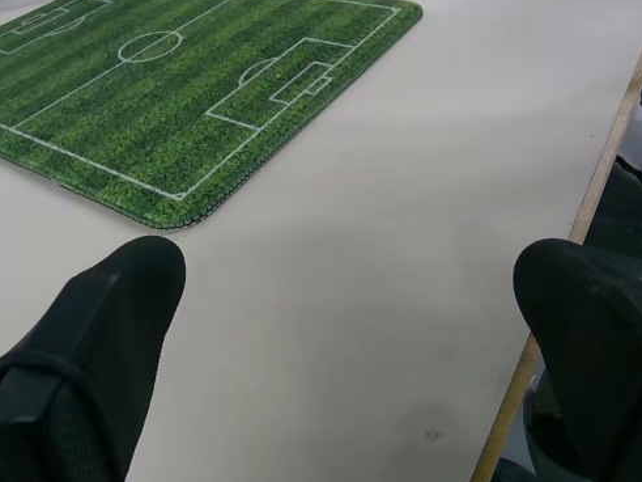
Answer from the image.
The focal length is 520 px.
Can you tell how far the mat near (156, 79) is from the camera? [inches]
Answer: 9.3 inches
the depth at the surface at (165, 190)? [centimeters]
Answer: 17.4 centimeters
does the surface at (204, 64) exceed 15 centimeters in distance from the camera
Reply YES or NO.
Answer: YES
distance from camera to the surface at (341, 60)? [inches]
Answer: 9.1 inches
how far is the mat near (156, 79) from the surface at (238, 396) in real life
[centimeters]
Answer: 17.3 centimeters
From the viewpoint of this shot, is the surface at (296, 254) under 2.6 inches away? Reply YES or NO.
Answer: NO
